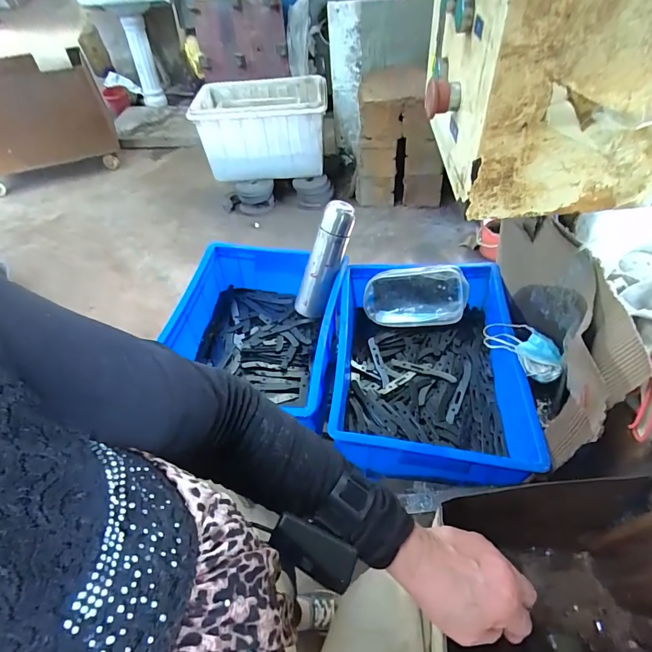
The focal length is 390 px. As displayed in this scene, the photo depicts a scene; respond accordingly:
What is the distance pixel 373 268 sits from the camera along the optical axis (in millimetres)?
800

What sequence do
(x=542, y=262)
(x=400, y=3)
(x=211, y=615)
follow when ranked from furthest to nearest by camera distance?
(x=400, y=3) → (x=542, y=262) → (x=211, y=615)

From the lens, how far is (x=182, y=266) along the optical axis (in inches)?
82.12

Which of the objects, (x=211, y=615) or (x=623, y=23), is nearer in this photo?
(x=211, y=615)

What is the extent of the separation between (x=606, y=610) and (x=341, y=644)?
1.149ft

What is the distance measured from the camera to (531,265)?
2.057ft

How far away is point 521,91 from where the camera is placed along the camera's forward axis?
0.336 metres

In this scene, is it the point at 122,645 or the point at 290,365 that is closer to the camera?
the point at 122,645

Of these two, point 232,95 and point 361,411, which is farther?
point 232,95

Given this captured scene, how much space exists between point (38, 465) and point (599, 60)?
455 mm

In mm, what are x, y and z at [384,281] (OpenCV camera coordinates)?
(117, -86, 785)

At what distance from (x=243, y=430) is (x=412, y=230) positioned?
6.132 feet

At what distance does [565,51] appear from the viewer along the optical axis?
12.43 inches

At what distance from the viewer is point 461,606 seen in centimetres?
30.7

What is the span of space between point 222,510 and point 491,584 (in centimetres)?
24.4

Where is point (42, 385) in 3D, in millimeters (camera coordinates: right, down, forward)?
(-136, 29, 192)

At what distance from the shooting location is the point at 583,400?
1.491 ft

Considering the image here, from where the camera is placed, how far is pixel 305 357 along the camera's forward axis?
31.08 inches

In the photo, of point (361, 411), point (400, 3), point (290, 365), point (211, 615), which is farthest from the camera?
point (400, 3)

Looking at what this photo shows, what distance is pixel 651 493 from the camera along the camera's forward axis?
42.3 cm

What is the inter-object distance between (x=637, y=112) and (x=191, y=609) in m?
0.491

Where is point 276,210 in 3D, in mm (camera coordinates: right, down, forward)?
(-277, -644, 2278)

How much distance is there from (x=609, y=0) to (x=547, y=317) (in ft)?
1.308
